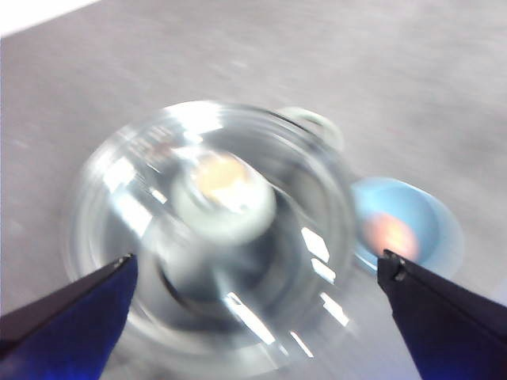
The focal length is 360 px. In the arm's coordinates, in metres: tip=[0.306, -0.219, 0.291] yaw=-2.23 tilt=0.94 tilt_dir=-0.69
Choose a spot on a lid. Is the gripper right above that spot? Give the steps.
Lid: at (227, 198)
Going straight down, the gripper lands at: (251, 345)
Error right in the image ≈ -0.019 m
Error up in the image ≈ 0.083 m
Image right, in the arm's axes = (cos(yaw), sin(yaw)) = (cos(-2.23), sin(-2.23)) = (-0.612, -0.790)
Image up, in the arm's axes = (-sin(yaw), cos(yaw)) = (0.790, -0.612)
Move = error right · image right + error up · image up = -0.019 · (-0.612, -0.790) + 0.083 · (0.790, -0.612) = (0.077, -0.036) m
Target = tip + move = (0.306, -0.219) + (0.077, -0.036) = (0.383, -0.255) m
Length of the move = √(0.077² + (-0.036)²) = 0.085 m
Lined up (within 0.02 m)? 0.085 ≥ 0.02, so no
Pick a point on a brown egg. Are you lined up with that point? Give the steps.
Brown egg: at (384, 231)
Going straight down, the gripper lands at: (251, 345)
Error right in the image ≈ 0.157 m
Error up in the image ≈ 0.140 m
Image right, in the arm's axes = (cos(yaw), sin(yaw)) = (cos(-2.23), sin(-2.23)) = (-0.612, -0.790)
Image up, in the arm's axes = (-sin(yaw), cos(yaw)) = (0.790, -0.612)
Move = error right · image right + error up · image up = 0.157 · (-0.612, -0.790) + 0.140 · (0.790, -0.612) = (0.015, -0.210) m
Target = tip + move = (0.306, -0.219) + (0.015, -0.210) = (0.321, -0.429) m
Length of the move = √(0.015² + (-0.210)²) = 0.211 m
Lined up (within 0.02 m)? 0.211 ≥ 0.02, so no
